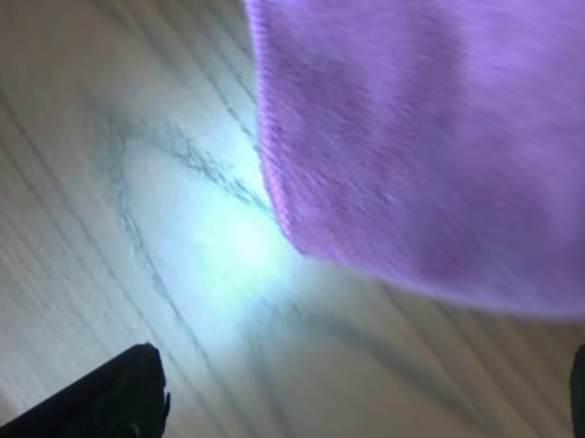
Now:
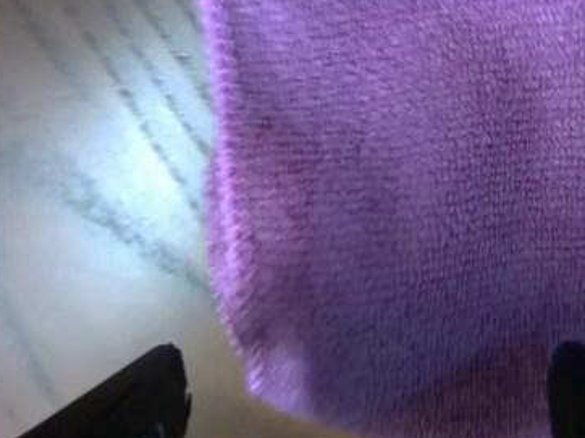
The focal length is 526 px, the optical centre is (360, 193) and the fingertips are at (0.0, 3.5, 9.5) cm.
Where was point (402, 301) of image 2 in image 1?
[378, 166]
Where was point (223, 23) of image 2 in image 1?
[259, 8]
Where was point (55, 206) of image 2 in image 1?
[168, 159]
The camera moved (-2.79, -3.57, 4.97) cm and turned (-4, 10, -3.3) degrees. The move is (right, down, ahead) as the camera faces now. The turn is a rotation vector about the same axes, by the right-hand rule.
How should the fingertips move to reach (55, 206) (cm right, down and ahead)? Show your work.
In image 1: (168, 159)
Lens distortion: small
Without the rotation = (168, 159) rotated by (4, -10, 3.3) degrees = (57, 102)
Shift in y = 102 − 206 = -104 px
Pixels from centre = 102 − 193 = -91 px
Depth = (focal length × move down − pixels from centre × move ahead) ÷ shift = (526 × (-3.57) − (-91) × 4.97) ÷ (-104) = (-1877.82 − (-452.27)) ÷ (-104) = -1425.55 ÷ (-104) = 13.7 cm
Right of the camera = (x − centre x) × depth ÷ focal length = (55 − 360) × 13.7 ÷ 526 = -7.9 cm
Down from the camera = (y − centre y) × depth ÷ focal length = (206 − 193) × 13.7 ÷ 526 = 0.3 cm
From the fingertips = (right, down, depth) − fingertips = (-7.9, 0.3, 13.7) − (0.0, 3.5, 9.5) = (-7.9, -3.2, 4.2) cm
Between the fingers? no
